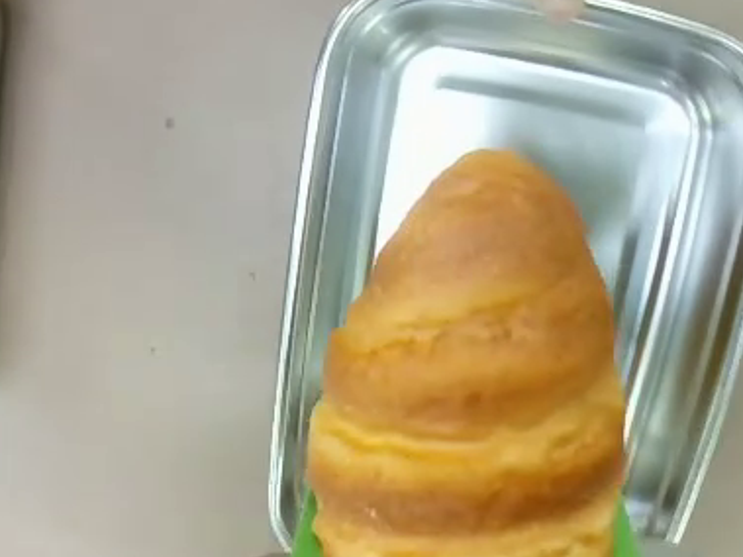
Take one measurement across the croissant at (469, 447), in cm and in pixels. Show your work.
True span ≈ 5.1 cm
Opposite edges: (310, 429), (623, 466)
Apparent span = √((623 − 310)² + (466 − 429)²) = 315 px
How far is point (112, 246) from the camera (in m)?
0.249
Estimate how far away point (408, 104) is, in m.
0.226
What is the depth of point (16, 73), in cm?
23.2
